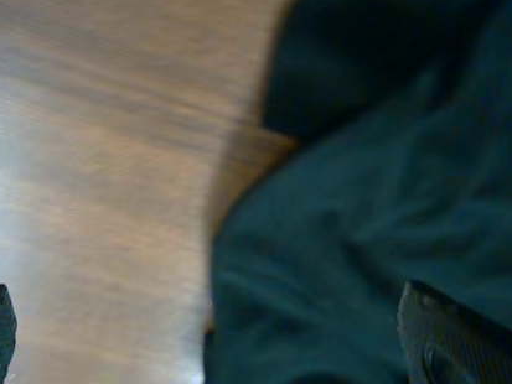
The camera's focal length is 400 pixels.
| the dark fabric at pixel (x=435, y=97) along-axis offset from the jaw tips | 4.8 in. |
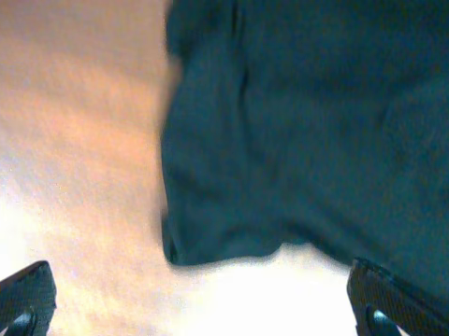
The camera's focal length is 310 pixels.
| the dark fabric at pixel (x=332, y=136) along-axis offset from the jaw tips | 10.0 in. |
